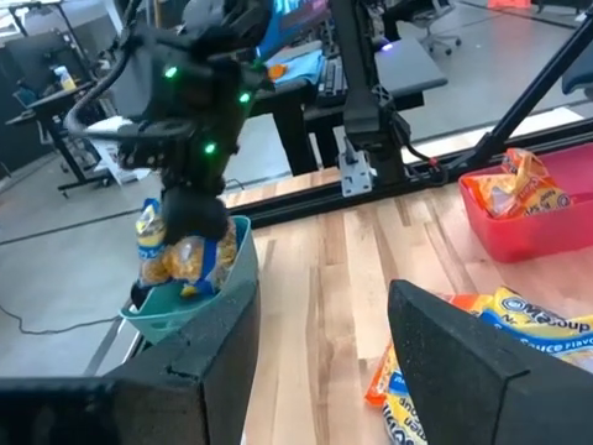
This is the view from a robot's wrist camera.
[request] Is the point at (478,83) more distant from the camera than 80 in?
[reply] Yes.
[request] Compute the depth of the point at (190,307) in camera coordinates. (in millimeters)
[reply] 531 mm.
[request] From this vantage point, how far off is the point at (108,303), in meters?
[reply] 2.309 m.
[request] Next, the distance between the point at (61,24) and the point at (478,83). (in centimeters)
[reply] 414.7 cm.
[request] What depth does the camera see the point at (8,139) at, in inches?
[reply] 190.8 in.
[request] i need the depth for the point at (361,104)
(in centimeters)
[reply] 60.2 cm.
